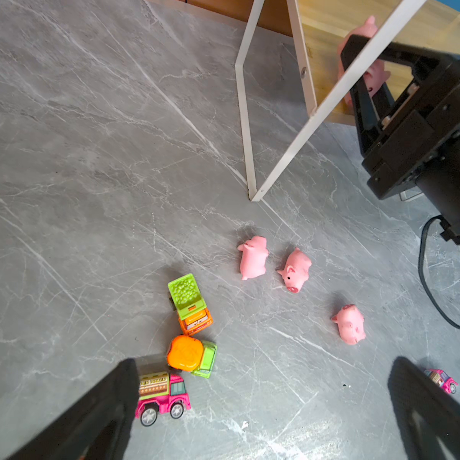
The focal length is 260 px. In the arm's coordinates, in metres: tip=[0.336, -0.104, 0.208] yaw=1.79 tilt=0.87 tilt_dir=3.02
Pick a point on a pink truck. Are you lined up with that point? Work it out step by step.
Pink truck: at (164, 396)
Where the gripper would land if lowered vertically: (197, 344)
Error right in the image ≈ -0.022 m
Error up in the image ≈ -0.039 m
Image right, in the arm's axes = (cos(yaw), sin(yaw)) = (cos(1.79), sin(1.79)) = (-0.217, 0.976)
Image up, in the arm's axes = (-sin(yaw), cos(yaw)) = (-0.976, -0.217)
Move = error right × image right + error up × image up = -0.022 × (-0.217, 0.976) + (-0.039) × (-0.976, -0.217) = (0.043, -0.013) m
New position = tip + move = (0.336, -0.104) + (0.043, -0.013) = (0.379, -0.117) m
Distance to move = √(0.043² + (-0.013)²) = 0.045 m
Lined up (within 0.02 m)? 0.045 ≥ 0.02, so no
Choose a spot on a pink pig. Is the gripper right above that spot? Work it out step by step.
Pink pig: at (294, 273)
Where the gripper would land if lowered vertically: (197, 344)
Error right in the image ≈ 0.105 m
Error up in the image ≈ 0.068 m
Image right, in the arm's axes = (cos(yaw), sin(yaw)) = (cos(1.79), sin(1.79)) = (-0.217, 0.976)
Image up, in the arm's axes = (-sin(yaw), cos(yaw)) = (-0.976, -0.217)
Move = error right × image right + error up × image up = 0.105 × (-0.217, 0.976) + 0.068 × (-0.976, -0.217) = (-0.089, 0.088) m
New position = tip + move = (0.336, -0.104) + (-0.089, 0.088) = (0.247, -0.016) m
Distance to move = √((-0.089)² + 0.088²) = 0.125 m
Lined up (within 0.02 m)? 0.125 ≥ 0.02, so no
